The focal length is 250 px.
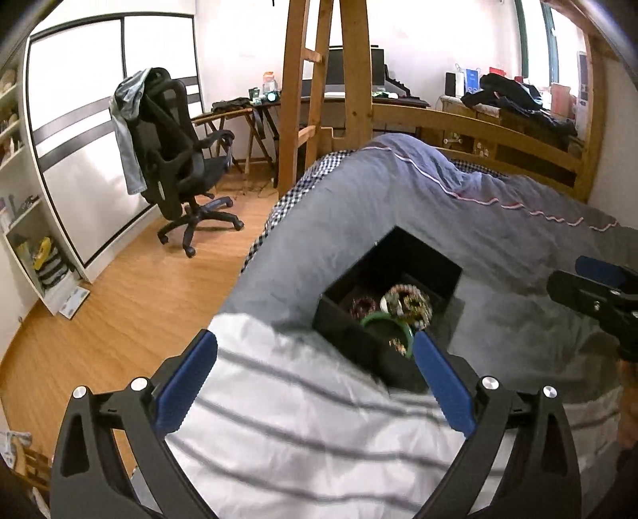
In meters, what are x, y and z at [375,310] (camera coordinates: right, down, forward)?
(0.075, 0.057, 0.306)

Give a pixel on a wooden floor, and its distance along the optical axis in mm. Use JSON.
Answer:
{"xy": [132, 300], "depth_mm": 1076}

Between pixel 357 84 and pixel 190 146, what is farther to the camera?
pixel 190 146

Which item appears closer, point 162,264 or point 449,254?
point 449,254

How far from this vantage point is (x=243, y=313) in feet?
0.805

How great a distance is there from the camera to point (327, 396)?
20.4 cm

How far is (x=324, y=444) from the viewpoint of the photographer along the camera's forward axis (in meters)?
0.170

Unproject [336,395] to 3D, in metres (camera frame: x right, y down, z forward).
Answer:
(0.019, 0.121, 0.210)

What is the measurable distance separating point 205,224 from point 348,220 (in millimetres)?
1475

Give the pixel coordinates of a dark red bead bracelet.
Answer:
[363,306]

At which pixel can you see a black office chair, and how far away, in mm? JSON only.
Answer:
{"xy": [180, 160], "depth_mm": 1020}

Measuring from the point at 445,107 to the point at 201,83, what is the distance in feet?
7.534

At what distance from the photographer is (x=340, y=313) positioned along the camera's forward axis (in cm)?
22.5

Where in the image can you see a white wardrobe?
(80,140)

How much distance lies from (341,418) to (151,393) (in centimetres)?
17.6

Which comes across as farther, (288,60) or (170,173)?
(170,173)

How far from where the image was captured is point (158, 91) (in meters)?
0.742

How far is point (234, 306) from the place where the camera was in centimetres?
26.0

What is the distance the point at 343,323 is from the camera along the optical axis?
0.752ft

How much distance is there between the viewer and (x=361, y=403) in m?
0.210

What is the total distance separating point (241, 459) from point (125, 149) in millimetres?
1271

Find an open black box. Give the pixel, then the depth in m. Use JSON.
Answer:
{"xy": [447, 272], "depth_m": 0.312}
